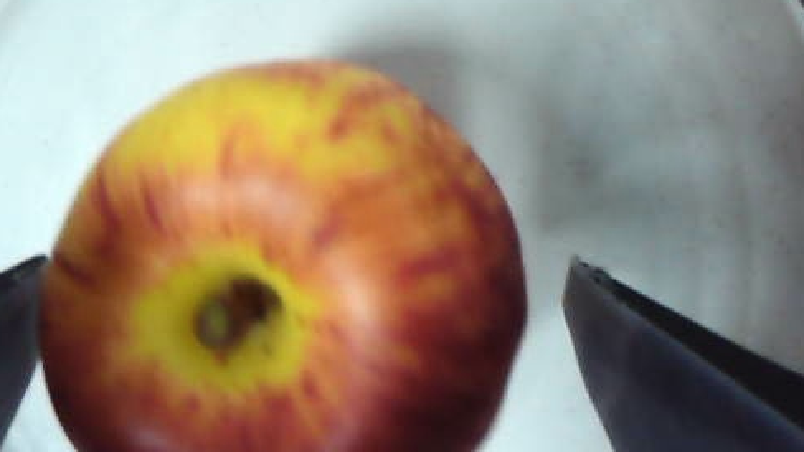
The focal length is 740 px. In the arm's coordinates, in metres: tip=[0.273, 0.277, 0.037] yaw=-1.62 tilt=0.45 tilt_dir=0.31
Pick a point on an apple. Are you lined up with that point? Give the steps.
Apple: at (284, 287)
Going straight down, the gripper lands at: (324, 276)
Gap right in the picture ≈ 0.002 m
Gap up in the picture ≈ 0.004 m
Picture right, in the arm's axes = (cos(yaw), sin(yaw)) = (cos(-1.62), sin(-1.62)) = (-0.049, -0.999)
Picture up, in the arm's axes = (-sin(yaw), cos(yaw)) = (0.999, -0.049)
Move = gap right × picture right + gap up × picture up = 0.002 × (-0.049, -0.999) + 0.004 × (0.999, -0.049) = (0.004, -0.002) m
New position = tip + move = (0.273, 0.277) + (0.004, -0.002) = (0.277, 0.275) m
Distance to move = √(0.004² + (-0.002)²) = 0.004 m
Lined up (within 0.02 m)? 0.004 < 0.02, so yes
